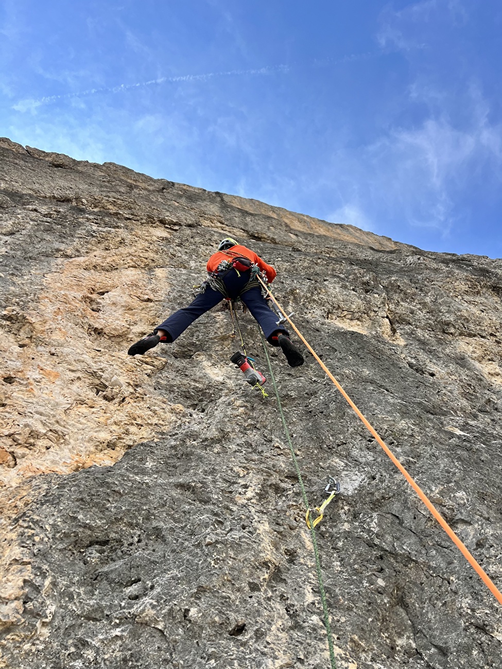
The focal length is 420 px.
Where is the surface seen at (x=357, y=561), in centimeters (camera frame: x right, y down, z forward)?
(76, 161, 301)

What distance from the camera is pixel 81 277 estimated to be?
551 cm

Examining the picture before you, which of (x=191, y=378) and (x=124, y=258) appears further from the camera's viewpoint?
(x=124, y=258)

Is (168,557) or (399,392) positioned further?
(399,392)

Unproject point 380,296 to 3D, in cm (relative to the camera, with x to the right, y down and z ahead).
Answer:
(208, -62, 683)

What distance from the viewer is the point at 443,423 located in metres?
4.45

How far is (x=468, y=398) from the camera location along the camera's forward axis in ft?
16.9

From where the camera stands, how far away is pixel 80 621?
7.70ft

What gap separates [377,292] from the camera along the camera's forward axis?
6910mm

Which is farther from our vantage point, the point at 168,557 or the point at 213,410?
the point at 213,410

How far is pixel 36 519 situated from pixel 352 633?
2118 mm

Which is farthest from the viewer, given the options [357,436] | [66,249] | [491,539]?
[66,249]

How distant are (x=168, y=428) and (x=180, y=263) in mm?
3387

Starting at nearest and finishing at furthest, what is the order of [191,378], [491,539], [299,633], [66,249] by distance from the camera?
[299,633] < [491,539] < [191,378] < [66,249]

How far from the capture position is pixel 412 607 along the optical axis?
280 centimetres

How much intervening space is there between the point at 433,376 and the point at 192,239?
453 cm

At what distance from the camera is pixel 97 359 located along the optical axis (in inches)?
176

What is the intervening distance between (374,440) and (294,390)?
3.36 feet

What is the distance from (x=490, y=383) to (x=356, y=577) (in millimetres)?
3714

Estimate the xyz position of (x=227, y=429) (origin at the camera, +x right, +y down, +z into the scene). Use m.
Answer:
(-0.22, 0.90, 3.99)

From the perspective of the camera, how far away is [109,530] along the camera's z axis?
2.86 meters

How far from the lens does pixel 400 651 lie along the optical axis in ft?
8.46

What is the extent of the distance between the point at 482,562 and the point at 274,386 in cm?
213
